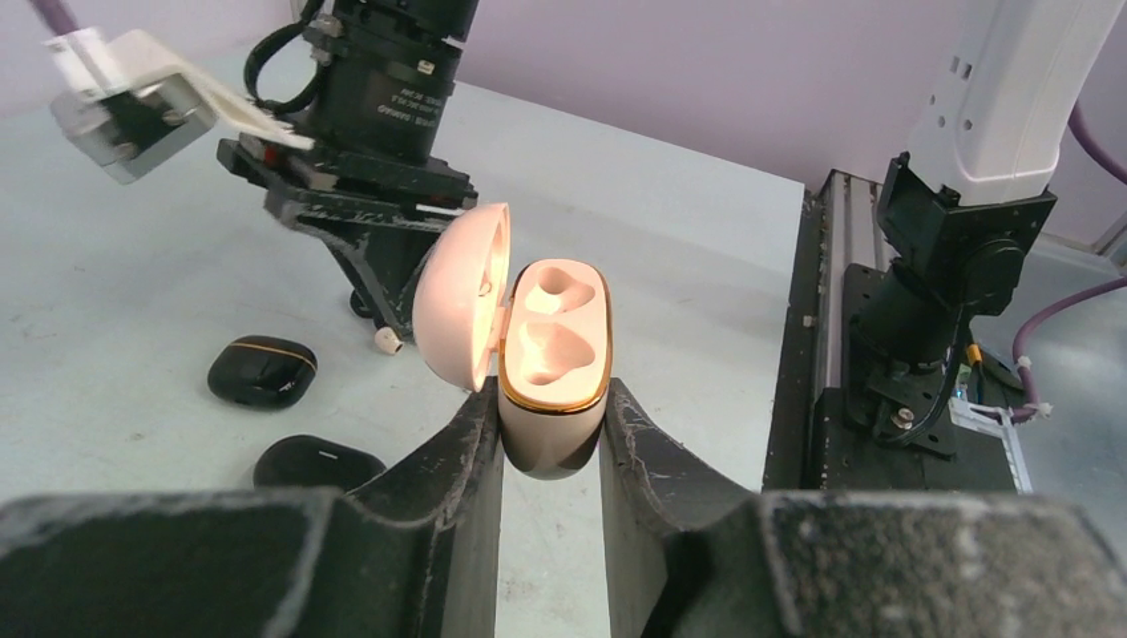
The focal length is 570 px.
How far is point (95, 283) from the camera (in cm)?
37.6
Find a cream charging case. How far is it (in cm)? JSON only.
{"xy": [545, 331], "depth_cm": 11.9}
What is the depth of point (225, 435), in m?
0.307
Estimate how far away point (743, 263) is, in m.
0.505
